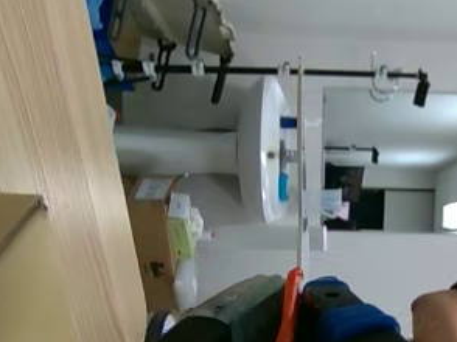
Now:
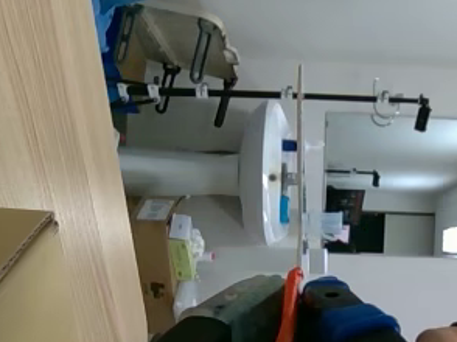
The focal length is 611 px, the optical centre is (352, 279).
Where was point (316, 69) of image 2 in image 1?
[314, 43]
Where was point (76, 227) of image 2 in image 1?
[72, 211]
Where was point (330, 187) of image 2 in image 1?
[329, 164]
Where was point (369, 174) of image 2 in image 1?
[368, 151]
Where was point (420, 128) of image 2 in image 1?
[419, 103]
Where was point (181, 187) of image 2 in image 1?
[178, 165]
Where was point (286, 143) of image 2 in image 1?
[285, 120]
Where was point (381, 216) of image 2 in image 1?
[381, 193]
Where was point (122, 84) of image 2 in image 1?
[116, 62]
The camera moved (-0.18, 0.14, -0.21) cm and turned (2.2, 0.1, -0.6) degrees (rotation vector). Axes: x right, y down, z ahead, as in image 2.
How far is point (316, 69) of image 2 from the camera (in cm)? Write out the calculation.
Same point in image 1: (314, 43)
Lens distortion: small
Without the rotation = (314, 43) rotated by (-2.2, -0.1, 0.6) degrees = (316, 69)
Shift in x = 316 − 316 = 0 px, too small to triangulate
Depth by eye ≈ 237.5 cm
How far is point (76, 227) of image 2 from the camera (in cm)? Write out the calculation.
Same point in image 1: (72, 211)
Lens distortion: small
Without the rotation = (72, 211) rotated by (-2.2, -0.1, 0.6) degrees = (72, 232)
Shift in y = 232 − 227 = 5 px, too small to triangulate
Depth by eye ≈ 44.0 cm
